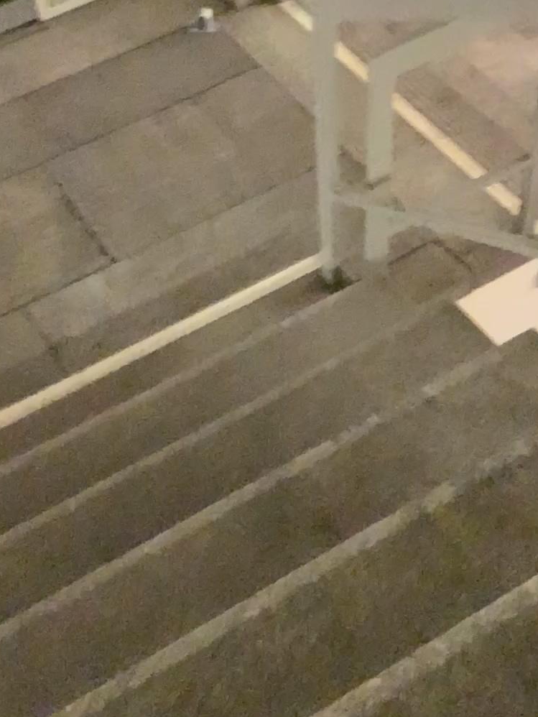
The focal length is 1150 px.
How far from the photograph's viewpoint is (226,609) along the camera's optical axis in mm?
2084

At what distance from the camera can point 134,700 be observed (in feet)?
6.22

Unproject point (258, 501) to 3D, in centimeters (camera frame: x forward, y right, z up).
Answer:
(236, -2, -29)

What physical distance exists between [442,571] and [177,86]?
2617mm

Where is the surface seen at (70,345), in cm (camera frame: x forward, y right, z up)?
(331, -58, 4)

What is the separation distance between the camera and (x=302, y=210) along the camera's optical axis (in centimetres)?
367

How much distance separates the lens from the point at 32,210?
3755 millimetres

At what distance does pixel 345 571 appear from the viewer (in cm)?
196

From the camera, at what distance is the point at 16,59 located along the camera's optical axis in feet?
13.9

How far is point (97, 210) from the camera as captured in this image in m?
3.73

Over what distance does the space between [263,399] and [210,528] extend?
0.49 m

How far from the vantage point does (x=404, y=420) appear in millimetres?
2457

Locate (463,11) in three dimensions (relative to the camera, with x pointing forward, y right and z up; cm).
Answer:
(202, 35, 62)

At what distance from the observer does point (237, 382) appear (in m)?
2.85

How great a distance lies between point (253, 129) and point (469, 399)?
70.5 inches
